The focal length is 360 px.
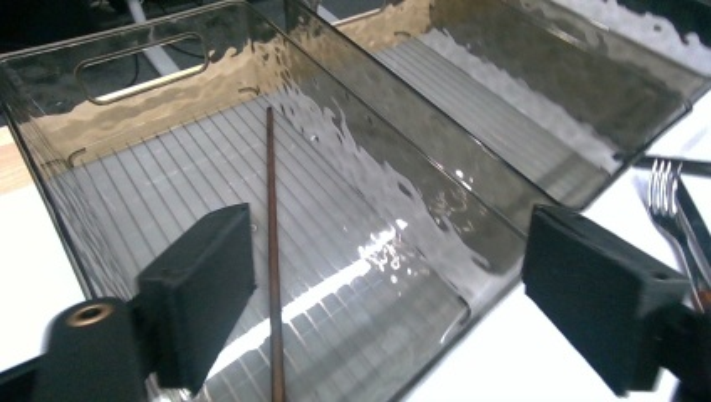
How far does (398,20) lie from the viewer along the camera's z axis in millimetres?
373

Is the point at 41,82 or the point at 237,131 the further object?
the point at 237,131

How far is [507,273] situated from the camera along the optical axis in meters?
0.174

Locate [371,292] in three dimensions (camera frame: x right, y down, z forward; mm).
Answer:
(10, 55, 216)

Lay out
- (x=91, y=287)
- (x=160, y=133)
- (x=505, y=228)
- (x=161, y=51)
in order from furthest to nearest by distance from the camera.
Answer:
1. (x=160, y=133)
2. (x=161, y=51)
3. (x=505, y=228)
4. (x=91, y=287)

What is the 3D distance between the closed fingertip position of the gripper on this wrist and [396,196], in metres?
0.112

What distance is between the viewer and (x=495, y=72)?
0.339 meters

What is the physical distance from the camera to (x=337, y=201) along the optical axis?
251 millimetres

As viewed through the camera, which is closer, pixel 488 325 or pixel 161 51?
pixel 488 325

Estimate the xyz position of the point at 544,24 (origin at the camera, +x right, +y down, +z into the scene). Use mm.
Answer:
(162, -149, 306)

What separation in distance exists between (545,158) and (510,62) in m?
0.094

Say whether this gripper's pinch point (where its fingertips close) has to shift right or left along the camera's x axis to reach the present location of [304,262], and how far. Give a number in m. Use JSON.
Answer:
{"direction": "left", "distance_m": 0.041}

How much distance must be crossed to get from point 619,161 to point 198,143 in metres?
0.329

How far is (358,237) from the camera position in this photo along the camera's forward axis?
237 millimetres

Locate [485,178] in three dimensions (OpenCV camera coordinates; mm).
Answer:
(72, -12, 200)

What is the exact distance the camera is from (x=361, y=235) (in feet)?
0.780

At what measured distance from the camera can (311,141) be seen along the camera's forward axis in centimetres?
27.9

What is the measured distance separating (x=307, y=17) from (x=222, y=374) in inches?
9.33

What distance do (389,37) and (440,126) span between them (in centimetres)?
21.1

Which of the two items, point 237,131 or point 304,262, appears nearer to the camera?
point 304,262

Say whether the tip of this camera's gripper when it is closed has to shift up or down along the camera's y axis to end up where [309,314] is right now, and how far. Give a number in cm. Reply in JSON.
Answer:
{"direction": "down", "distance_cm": 5.8}

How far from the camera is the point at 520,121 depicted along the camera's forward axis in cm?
32.5

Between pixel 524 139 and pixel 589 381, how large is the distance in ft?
0.623

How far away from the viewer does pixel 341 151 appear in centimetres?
25.0

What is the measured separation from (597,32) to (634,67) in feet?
0.129

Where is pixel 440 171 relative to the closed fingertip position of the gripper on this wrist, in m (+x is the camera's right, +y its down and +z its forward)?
(0.032, -0.021, 0.068)

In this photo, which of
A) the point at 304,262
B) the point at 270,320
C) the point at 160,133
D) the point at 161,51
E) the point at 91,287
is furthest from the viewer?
the point at 160,133
